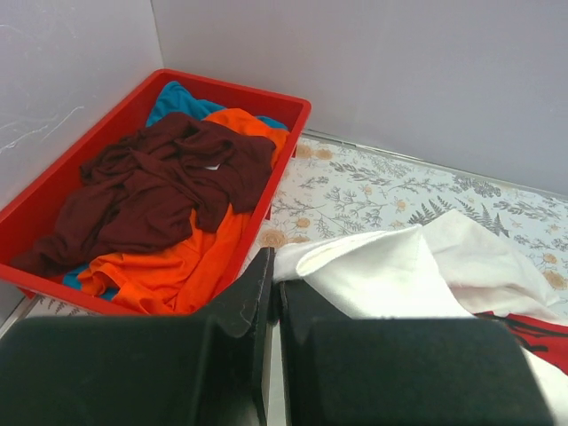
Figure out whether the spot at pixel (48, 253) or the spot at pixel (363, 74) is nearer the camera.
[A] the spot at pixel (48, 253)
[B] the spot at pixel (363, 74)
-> A
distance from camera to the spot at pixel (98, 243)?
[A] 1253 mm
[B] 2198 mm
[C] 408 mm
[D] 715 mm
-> C
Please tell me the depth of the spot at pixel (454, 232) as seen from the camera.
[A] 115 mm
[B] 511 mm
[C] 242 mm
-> B
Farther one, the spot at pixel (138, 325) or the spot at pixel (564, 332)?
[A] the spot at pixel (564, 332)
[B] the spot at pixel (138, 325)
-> A
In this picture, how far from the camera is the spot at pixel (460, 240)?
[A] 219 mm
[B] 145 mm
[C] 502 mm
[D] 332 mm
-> C
